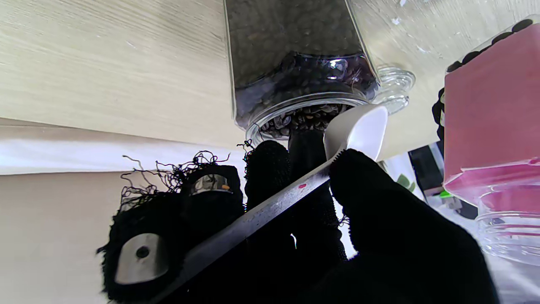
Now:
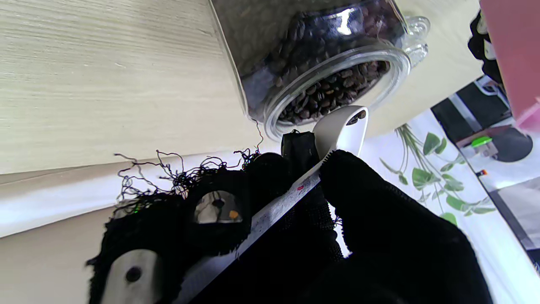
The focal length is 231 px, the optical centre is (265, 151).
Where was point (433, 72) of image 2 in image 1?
[414, 121]
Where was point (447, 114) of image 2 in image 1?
[425, 161]
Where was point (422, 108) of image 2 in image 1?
[400, 150]
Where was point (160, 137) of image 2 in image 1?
[151, 118]
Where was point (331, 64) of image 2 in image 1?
[311, 99]
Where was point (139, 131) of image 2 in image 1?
[131, 107]
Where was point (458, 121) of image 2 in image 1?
[434, 171]
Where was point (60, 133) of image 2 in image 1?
[53, 90]
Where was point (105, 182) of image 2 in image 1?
[86, 148]
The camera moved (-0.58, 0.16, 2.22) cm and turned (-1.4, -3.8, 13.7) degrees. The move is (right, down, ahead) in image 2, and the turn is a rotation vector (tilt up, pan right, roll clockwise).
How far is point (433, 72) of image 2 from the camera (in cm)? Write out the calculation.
Same point in image 1: (414, 121)
Lens distortion: small
With the camera's turn undone = (414, 121) rotated by (1.4, 3.8, -13.7) degrees = (425, 76)
Shift in x = 425 - 433 = -8 px, too small to triangulate
Estimated depth ≈ 49.6 cm
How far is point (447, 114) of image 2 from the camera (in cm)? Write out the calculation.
Same point in image 1: (425, 161)
Lens distortion: small
With the camera's turn undone = (425, 161) rotated by (1.4, 3.8, -13.7) degrees = (446, 114)
Shift in x = 446 - 447 = -1 px, too small to triangulate
Estimated depth ≈ 234.4 cm
